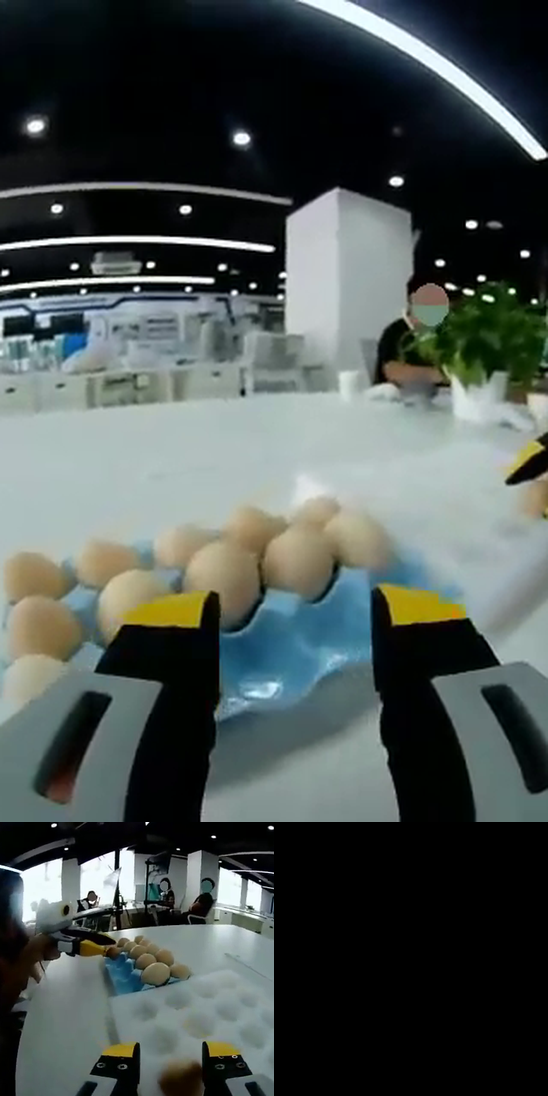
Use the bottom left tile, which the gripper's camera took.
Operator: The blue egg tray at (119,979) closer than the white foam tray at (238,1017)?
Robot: No
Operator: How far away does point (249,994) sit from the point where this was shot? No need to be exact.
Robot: 182 mm
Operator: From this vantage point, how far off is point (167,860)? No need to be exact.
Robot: 1506 mm
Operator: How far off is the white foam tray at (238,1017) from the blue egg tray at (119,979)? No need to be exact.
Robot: 203 mm
